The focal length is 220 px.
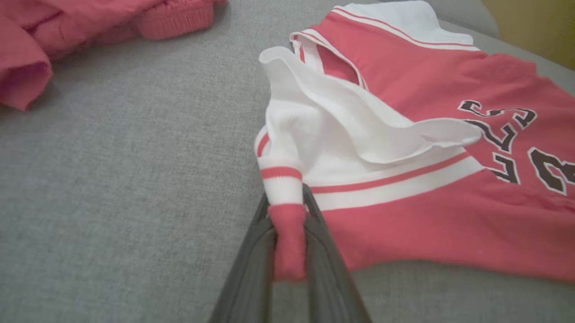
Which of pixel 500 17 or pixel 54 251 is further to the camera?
pixel 500 17

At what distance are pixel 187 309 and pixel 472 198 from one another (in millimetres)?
162

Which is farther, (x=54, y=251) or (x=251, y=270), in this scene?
(x=54, y=251)

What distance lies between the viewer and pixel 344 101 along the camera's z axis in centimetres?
11.7

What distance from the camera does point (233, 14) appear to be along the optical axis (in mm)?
200

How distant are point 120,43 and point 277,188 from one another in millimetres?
177

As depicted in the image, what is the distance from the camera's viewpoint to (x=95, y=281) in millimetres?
95

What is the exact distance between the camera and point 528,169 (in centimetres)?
15.6

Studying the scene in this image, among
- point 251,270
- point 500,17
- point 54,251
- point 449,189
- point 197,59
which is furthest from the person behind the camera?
point 500,17

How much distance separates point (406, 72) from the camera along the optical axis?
186 mm

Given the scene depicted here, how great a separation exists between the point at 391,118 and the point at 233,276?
0.351 feet

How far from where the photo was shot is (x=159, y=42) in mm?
163

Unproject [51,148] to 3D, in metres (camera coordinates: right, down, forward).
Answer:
(-0.131, -0.013, 0.115)

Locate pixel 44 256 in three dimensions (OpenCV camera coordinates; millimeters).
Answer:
(-112, 40, 95)

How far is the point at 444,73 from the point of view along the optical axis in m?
0.19

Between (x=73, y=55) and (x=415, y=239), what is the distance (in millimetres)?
250

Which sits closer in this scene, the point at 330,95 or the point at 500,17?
the point at 330,95

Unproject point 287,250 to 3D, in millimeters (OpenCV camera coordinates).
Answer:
(0, 27, 75)

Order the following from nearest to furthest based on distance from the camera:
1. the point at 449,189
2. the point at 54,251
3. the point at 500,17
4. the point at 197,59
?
the point at 54,251 → the point at 449,189 → the point at 197,59 → the point at 500,17

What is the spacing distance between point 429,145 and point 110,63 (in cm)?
21.0

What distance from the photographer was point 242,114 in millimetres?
142

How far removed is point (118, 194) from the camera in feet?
0.36

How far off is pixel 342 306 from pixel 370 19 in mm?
251
